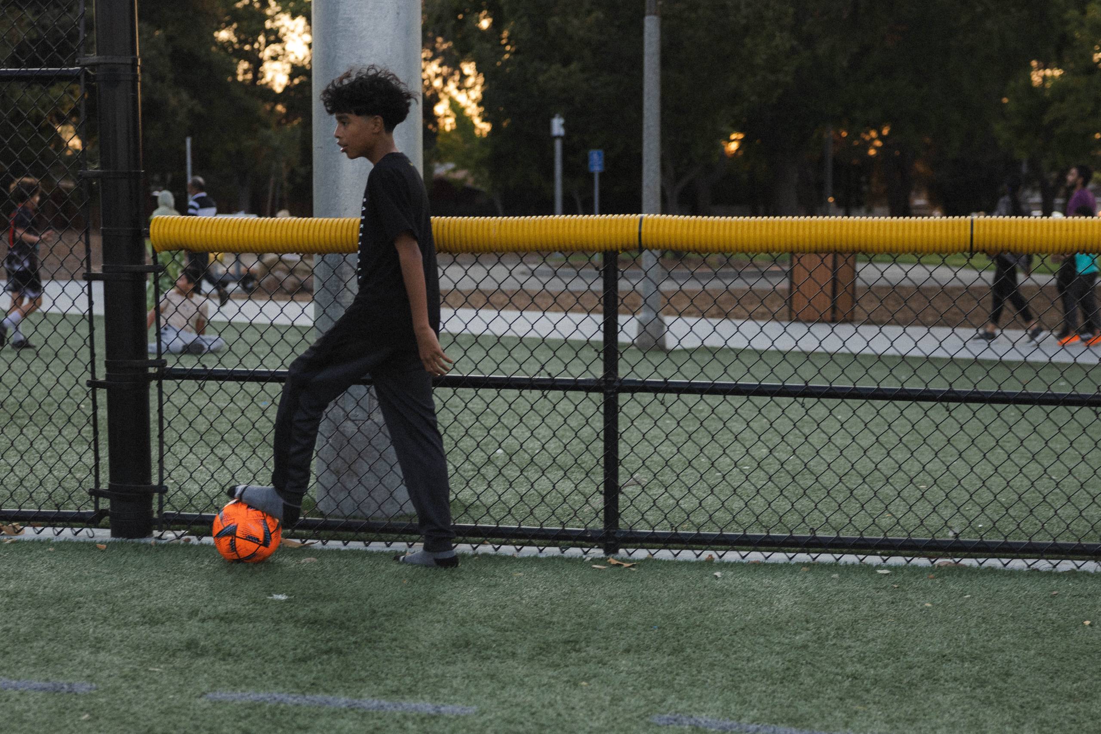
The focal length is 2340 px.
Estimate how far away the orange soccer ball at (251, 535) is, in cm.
910.9
